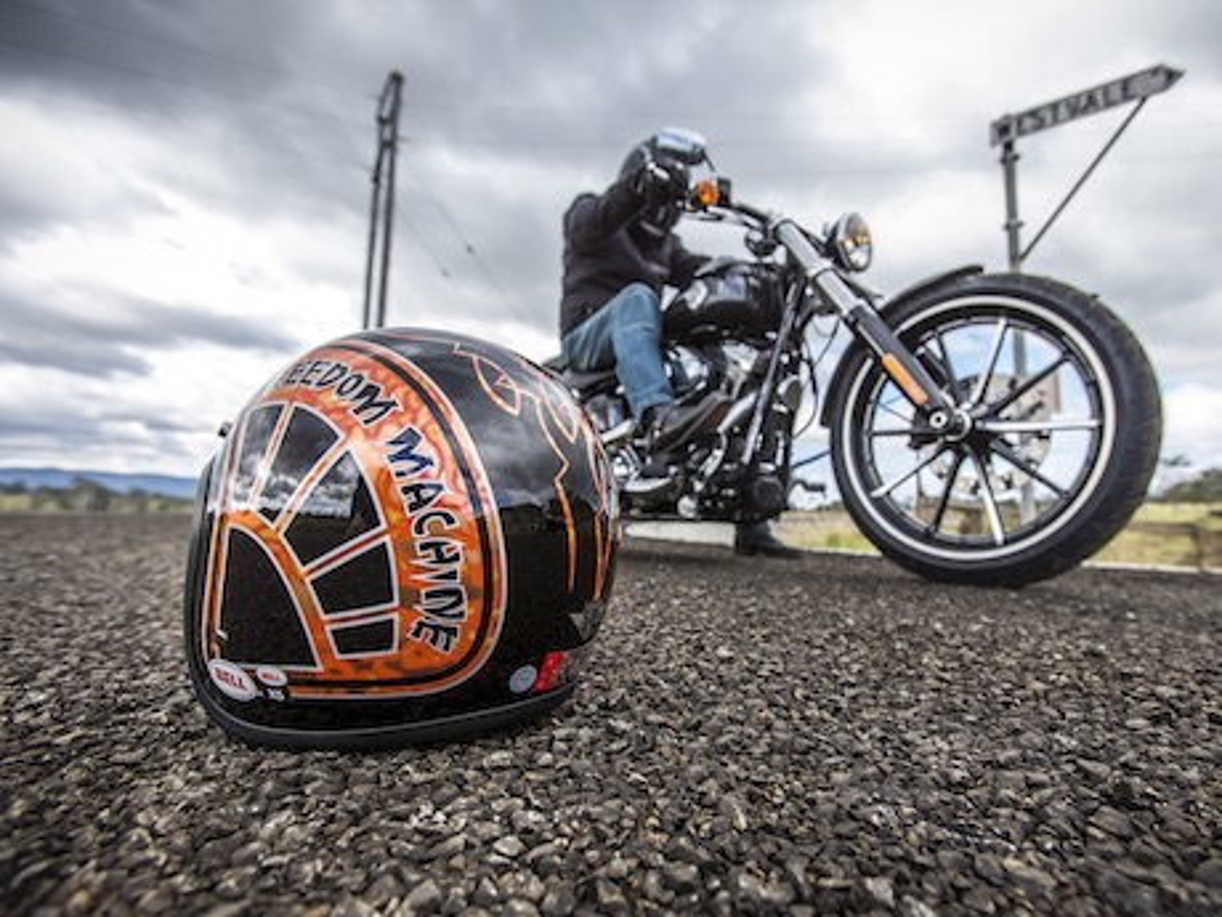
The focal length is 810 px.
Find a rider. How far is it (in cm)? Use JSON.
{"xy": [630, 301], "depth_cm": 231.4}
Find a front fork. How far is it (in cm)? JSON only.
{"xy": [875, 336], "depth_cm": 199.5}
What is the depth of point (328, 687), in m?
0.952
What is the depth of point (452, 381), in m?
1.054
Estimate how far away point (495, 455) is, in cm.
101.7
